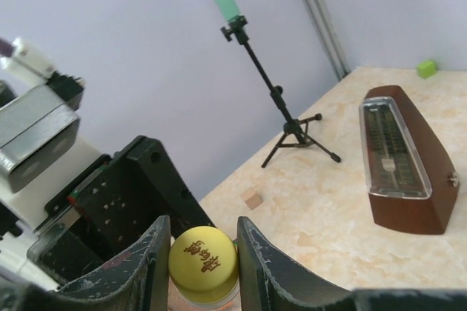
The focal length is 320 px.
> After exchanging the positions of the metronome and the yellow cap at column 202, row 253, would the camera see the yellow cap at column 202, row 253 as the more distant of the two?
yes
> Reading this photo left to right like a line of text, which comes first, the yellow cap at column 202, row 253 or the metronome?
the yellow cap
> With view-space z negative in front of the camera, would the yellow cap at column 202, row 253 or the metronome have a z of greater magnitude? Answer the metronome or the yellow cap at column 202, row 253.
the metronome
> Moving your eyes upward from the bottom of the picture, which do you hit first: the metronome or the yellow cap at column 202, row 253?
the yellow cap
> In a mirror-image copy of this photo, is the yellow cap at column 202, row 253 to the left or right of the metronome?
right
